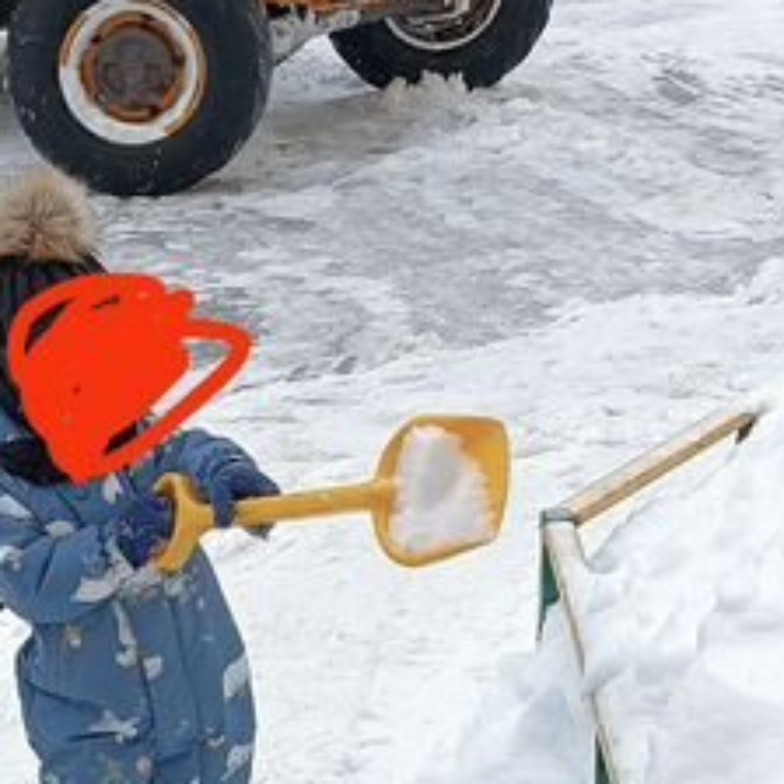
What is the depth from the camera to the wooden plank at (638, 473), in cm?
413.7
